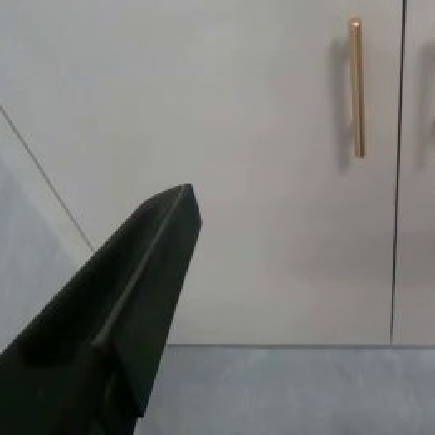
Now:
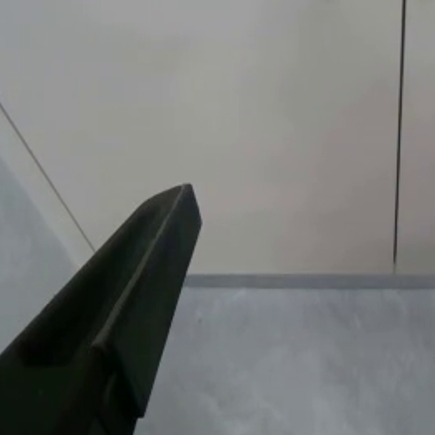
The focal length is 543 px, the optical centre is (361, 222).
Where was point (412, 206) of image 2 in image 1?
[406, 300]
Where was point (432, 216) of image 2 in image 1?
[422, 307]
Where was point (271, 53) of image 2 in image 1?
[298, 207]
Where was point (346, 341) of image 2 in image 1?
[350, 396]
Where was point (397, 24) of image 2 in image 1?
[395, 190]
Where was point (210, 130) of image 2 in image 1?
[247, 252]
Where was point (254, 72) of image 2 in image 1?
[285, 218]
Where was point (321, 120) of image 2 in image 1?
[334, 246]
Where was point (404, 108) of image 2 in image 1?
[400, 240]
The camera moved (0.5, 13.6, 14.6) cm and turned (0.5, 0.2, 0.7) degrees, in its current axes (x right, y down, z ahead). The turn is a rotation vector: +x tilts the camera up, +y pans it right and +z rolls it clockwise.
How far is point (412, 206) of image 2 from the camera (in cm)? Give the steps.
Match in image 1: (406, 300)
Lens distortion: small
Without the rotation = (406, 300) rotated by (-0.5, -0.2, -0.7) degrees = (405, 304)
Shift in y = 304 - 206 = 98 px
Pixels from centre = 304 - 222 = 82 px
Depth = (focal length * move down - pixels from centre * move ahead) / shift = (543 * 13.6 - 82 * 14.6) / 98 = (7384.8 - 1197.2) / 98 = 6187.6 / 98 = 63.1 cm
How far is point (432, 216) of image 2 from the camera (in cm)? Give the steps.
Match in image 1: (422, 307)
Lens distortion: small
Without the rotation = (422, 307) rotated by (-0.5, -0.2, -0.7) degrees = (421, 311)
Shift in y = 311 - 216 = 95 px
Pixels from centre = 311 - 222 = 89 px
Depth = (focal length * move down - pixels from centre * move ahead) / shift = (543 * 13.6 - 89 * 14.6) / 95 = (7384.8 - 1299.4) / 95 = 6085.4 / 95 = 64.1 cm
